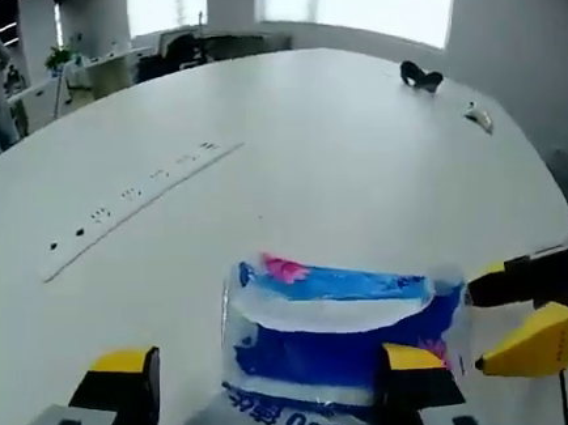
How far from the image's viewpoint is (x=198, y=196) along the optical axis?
0.896ft

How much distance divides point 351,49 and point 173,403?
2.504 metres

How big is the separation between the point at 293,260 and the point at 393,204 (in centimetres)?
13.5

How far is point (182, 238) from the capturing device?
0.741 feet

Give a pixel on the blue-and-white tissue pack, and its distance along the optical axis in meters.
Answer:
[337, 328], 0.115 meters

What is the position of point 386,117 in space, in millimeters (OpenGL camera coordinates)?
(206, 191, -503)

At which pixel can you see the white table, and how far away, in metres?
[337, 158], 0.345 metres

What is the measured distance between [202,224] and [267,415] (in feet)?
0.563

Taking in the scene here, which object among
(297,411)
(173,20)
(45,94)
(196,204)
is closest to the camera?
(297,411)

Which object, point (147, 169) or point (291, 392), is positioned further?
point (147, 169)

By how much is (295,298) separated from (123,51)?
3.455 metres

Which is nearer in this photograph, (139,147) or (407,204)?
(407,204)

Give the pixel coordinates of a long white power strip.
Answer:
[134,191]

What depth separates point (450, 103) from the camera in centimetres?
72.1

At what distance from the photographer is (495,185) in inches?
13.50

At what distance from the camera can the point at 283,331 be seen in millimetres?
117

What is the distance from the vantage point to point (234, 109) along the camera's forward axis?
0.483 meters

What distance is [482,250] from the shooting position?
232 millimetres

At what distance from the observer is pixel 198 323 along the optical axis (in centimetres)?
16.6

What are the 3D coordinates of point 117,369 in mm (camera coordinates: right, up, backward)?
(-58, -55, -73)
